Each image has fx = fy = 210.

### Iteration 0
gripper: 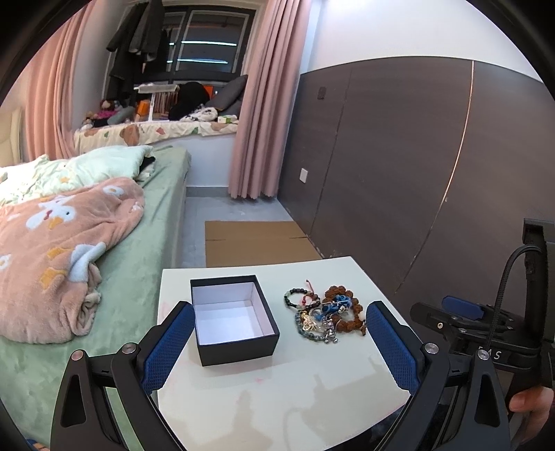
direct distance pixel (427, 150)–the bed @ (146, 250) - 901 millimeters

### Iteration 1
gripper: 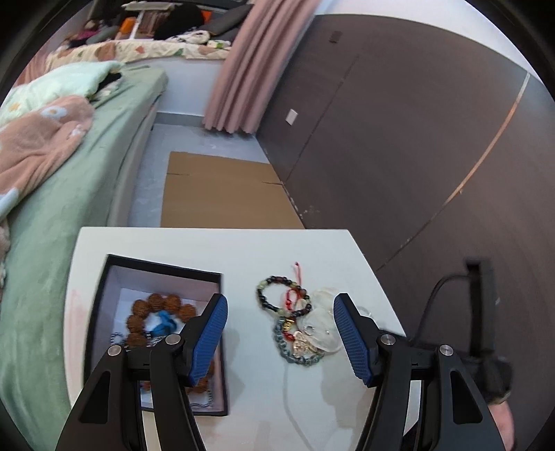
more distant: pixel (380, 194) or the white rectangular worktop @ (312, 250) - pixel (380, 194)
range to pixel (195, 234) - 251 millimeters

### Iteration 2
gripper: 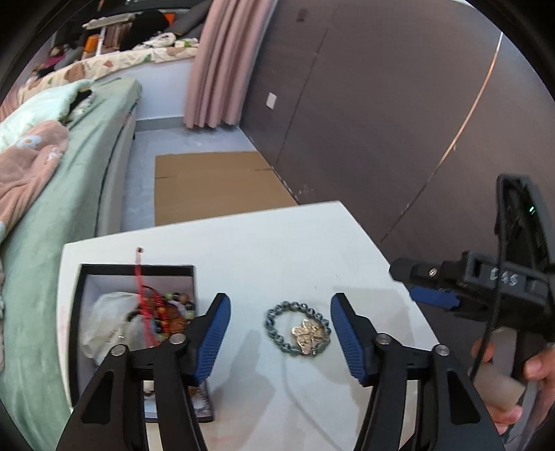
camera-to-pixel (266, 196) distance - 1025 millimeters
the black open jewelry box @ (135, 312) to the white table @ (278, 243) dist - 180 millimeters

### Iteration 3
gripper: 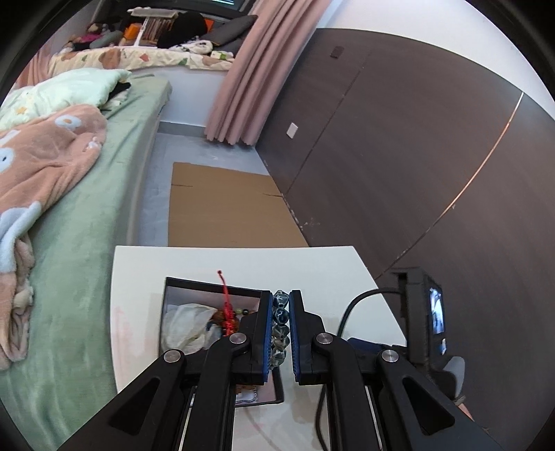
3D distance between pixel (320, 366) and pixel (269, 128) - 1647 millimeters
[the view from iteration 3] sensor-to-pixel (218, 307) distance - 210 millimeters
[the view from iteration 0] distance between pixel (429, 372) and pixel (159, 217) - 647 millimeters
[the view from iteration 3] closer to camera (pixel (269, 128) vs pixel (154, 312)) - pixel (154, 312)
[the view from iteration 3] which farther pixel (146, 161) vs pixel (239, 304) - pixel (146, 161)
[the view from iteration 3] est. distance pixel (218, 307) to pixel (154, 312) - 73 millimeters
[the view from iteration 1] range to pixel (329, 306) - 256 millimeters
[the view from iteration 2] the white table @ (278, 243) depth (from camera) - 265 millimeters
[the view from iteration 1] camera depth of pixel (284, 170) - 1214 millimeters
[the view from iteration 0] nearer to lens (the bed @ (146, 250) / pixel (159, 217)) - the bed @ (146, 250)
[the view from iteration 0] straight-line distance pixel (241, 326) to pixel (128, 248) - 317 millimeters
